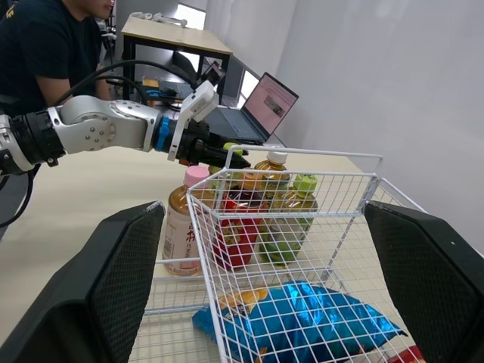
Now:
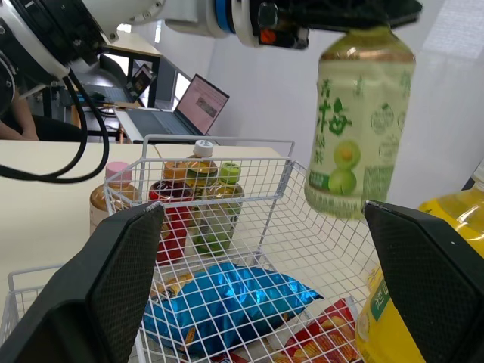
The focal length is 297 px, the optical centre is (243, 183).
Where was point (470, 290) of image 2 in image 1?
on the gripper
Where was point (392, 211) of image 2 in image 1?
on the gripper
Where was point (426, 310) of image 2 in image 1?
on the gripper
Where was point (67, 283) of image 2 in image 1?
on the gripper
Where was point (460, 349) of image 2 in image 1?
on the gripper
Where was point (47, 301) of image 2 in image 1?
on the gripper
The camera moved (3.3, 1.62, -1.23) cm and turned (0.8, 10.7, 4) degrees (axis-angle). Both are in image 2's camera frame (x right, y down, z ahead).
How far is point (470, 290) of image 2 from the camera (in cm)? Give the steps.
Match in image 1: it moves with the camera, so can't triangulate
Depth by eye ≈ 5.9 cm
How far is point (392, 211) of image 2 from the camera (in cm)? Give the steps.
Match in image 1: it moves with the camera, so can't triangulate
Depth by eye ≈ 8.7 cm
